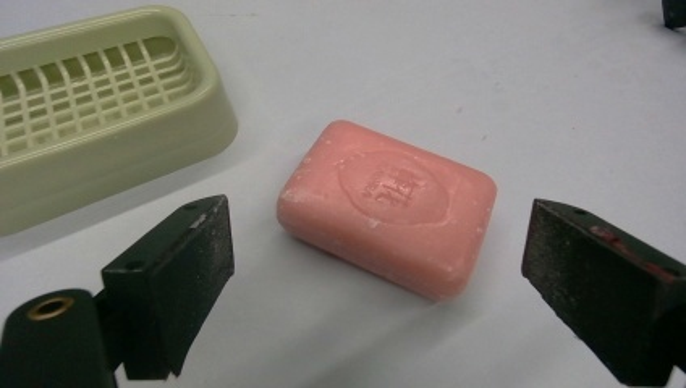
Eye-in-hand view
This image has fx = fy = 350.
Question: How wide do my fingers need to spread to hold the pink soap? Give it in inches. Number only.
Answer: 2.9

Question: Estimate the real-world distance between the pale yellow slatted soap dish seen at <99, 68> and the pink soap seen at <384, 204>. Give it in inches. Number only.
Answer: 6.8

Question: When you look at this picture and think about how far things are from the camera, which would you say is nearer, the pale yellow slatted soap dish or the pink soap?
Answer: pink soap

